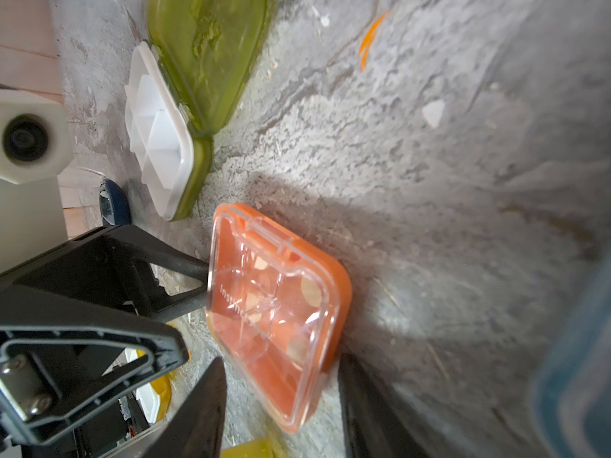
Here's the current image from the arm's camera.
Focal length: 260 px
Please report the distance between the lens and pixel (428,386). Give it in mm. Use a full sentence.
=> Along the camera's viewing axis, pixel (428,386) is 81mm out.
How much farther off is pixel (206,289) than pixel (430,396) (mm)? Use a full sentence.
=> Depth-wise, pixel (206,289) exceeds pixel (430,396) by 72mm.
Farther one, pixel (171,168) or pixel (20,156)? Use a full sentence.
=> For pixel (171,168) versus pixel (20,156), the deeper object is pixel (171,168).
Can you estimate how far pixel (206,289) is from pixel (430,396) (mm)? Use a full sentence.
=> A straight line from pixel (430,396) to pixel (206,289) would be 123mm long.
What's the z-distance of pixel (304,35) from the camera (mm)? Use a full sentence.
=> From the lens, pixel (304,35) is about 90mm away.
How far back from the lens is pixel (2,422) (mm)? Use a full sentence.
=> The depth at pixel (2,422) is 98mm.
Pixel (428,386) to pixel (171,168), how far (mm)? Use a full sentence.
=> The distance separating pixel (428,386) and pixel (171,168) is roughly 150mm.
